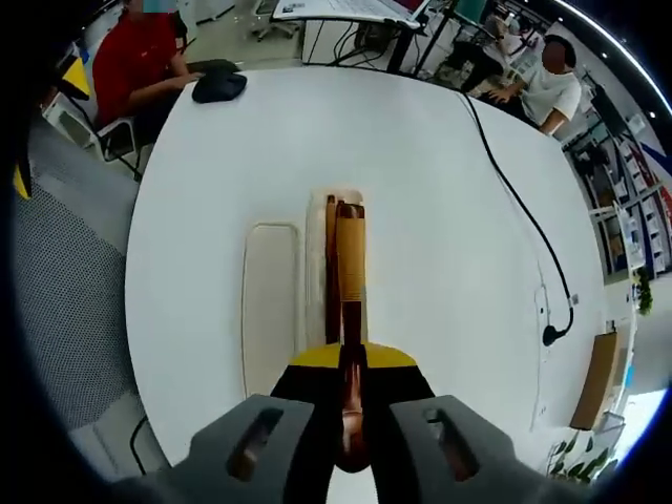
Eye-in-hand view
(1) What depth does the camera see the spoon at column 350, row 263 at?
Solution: 12.4 cm
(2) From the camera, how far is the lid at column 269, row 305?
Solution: 19.1 cm
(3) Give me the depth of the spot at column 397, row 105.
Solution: 30.5 cm
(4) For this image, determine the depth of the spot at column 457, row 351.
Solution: 21.0 cm
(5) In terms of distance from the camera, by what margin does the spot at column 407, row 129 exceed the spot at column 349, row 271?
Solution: 16.7 cm
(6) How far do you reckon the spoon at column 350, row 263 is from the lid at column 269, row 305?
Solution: 10.9 cm
